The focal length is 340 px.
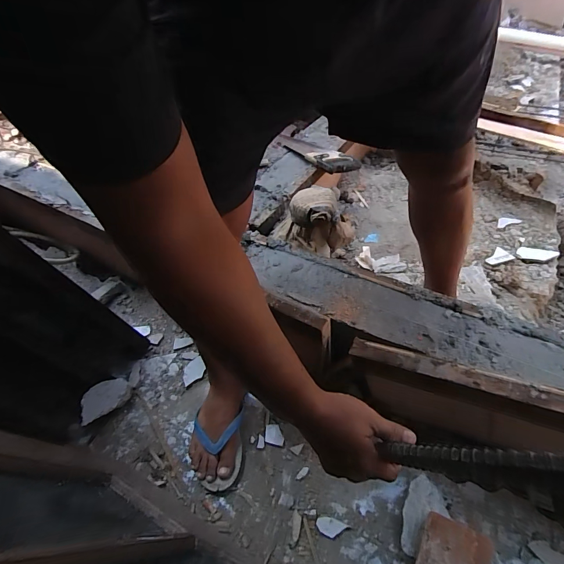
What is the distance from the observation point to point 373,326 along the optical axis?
659 millimetres

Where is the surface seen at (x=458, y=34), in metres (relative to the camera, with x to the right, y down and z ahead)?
(0.214, -0.300, 0.418)

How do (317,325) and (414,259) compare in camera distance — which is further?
(414,259)

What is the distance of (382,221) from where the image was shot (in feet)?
3.809

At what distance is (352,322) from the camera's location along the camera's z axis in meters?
0.670

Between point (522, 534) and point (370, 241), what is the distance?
78.4 centimetres

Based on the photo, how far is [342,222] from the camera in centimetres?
88.5

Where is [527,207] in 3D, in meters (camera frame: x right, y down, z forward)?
(0.824, -0.249, 1.159)

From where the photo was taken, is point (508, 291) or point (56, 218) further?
point (56, 218)

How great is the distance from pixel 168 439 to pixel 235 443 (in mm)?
154

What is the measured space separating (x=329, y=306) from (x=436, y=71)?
0.427 metres

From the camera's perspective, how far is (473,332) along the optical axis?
62.8cm

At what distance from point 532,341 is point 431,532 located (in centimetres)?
35.8

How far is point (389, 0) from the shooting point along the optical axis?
1.205 feet

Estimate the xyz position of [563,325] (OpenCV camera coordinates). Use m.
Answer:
(0.871, 0.136, 1.066)

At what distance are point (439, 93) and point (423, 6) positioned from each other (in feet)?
0.359

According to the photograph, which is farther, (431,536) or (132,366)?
(132,366)

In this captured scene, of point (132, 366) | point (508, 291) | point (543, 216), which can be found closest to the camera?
point (132, 366)

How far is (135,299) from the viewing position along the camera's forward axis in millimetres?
1028

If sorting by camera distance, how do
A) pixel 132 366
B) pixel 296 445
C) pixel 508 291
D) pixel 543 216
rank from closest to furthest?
pixel 296 445
pixel 132 366
pixel 508 291
pixel 543 216

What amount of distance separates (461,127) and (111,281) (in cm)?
103.4

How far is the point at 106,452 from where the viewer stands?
72.3 cm

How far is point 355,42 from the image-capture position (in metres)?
0.383
